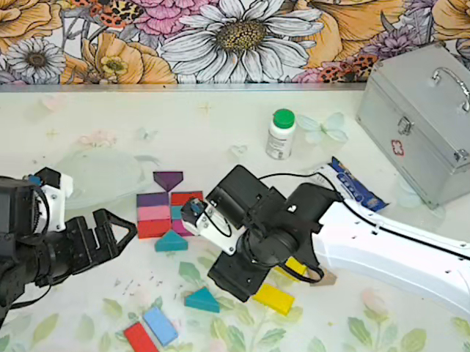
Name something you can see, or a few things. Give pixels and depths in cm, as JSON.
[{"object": "purple triangular block", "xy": [167, 179], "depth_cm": 107.1}, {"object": "teal triangle lower cluster", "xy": [170, 241], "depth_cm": 97.5}, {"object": "teal triangular block", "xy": [202, 298], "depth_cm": 91.1}, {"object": "white bottle green cap", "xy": [278, 143], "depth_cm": 107.7}, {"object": "silver metal case", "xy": [416, 108], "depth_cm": 99.3}]
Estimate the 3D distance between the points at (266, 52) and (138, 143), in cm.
34.2
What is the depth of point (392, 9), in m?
1.125
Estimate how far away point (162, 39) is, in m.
1.184
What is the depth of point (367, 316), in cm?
90.6
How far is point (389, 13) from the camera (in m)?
1.134
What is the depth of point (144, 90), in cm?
128.3
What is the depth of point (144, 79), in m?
1.273
